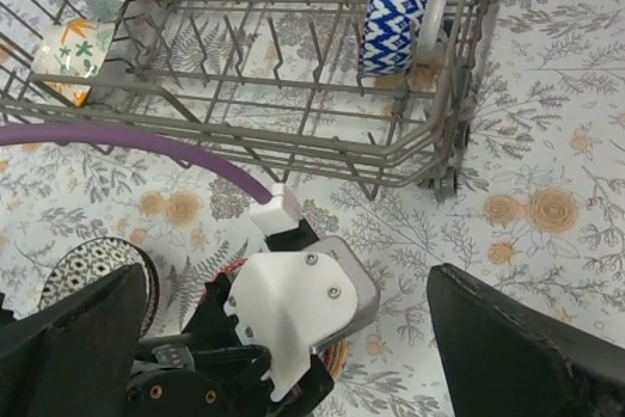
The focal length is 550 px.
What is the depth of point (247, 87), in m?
0.61
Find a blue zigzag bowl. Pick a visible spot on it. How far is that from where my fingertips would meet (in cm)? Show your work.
Where the fingertips would meet: at (286, 274), depth ≈ 14.9 cm
Blue zigzag bowl: at (395, 10), depth ≈ 42.8 cm
Forward = object depth − fingertip depth = 42.8 − 14.9 = 27.9 cm
Right of the fingertips ≈ 8.4 cm
Down from the fingertips ≈ -17.1 cm
Straight-line distance = √(forward² + right² + down²) = √(27.9² + 8.4² + (-17.1)²) = 33.8 cm
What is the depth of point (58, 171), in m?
0.67
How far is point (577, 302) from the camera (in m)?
0.43
